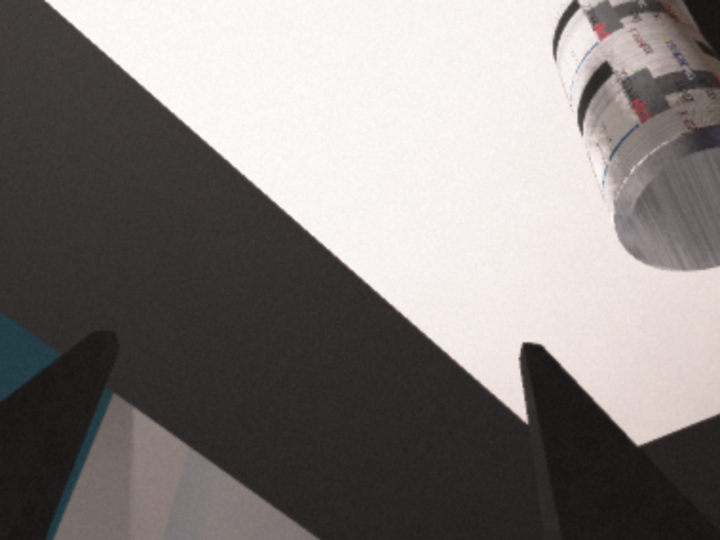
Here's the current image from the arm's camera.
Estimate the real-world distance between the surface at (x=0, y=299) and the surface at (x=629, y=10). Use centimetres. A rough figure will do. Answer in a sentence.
In the real scene, the surface at (x=0, y=299) and the surface at (x=629, y=10) are separated by 38 centimetres, point to point.
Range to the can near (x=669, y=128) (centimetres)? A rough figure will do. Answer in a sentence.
The range from the camera to the can near (x=669, y=128) is 19 centimetres.
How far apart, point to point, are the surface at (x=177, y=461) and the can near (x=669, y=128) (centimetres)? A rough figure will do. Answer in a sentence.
The estimated distance from the can near (x=669, y=128) to the surface at (x=177, y=461) is 188 centimetres.
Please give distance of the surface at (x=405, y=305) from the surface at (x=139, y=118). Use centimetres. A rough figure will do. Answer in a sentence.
In the real scene, the surface at (x=405, y=305) and the surface at (x=139, y=118) are separated by 18 centimetres, point to point.
